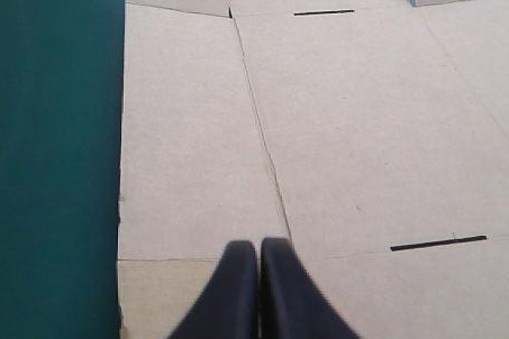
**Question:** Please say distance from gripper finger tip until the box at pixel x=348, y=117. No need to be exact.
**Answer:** 28 cm

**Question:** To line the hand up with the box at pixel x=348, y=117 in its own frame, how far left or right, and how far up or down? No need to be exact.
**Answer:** 7 cm to the right / 6 cm down

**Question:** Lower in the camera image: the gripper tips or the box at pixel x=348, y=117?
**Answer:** the gripper tips

